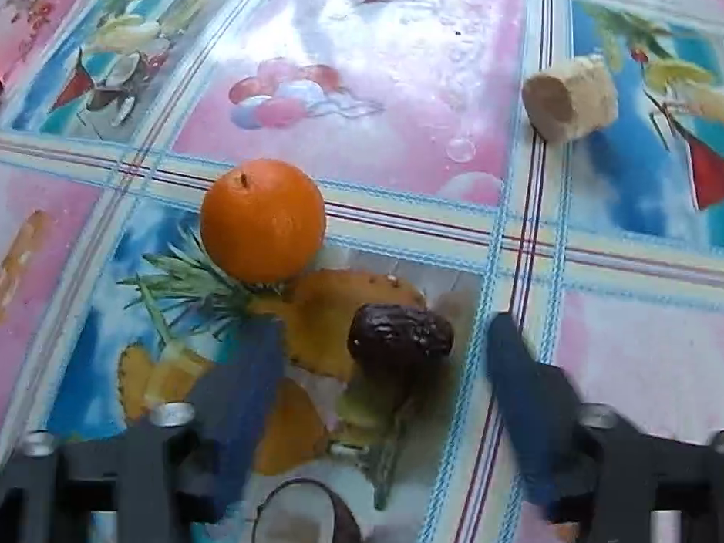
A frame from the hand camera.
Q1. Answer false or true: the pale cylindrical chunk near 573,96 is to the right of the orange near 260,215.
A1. true

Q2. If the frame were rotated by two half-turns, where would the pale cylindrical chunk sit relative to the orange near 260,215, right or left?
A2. right

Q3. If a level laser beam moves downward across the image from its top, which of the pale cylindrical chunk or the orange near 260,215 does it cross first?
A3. the pale cylindrical chunk

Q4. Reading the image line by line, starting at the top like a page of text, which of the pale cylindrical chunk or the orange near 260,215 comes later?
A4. the orange

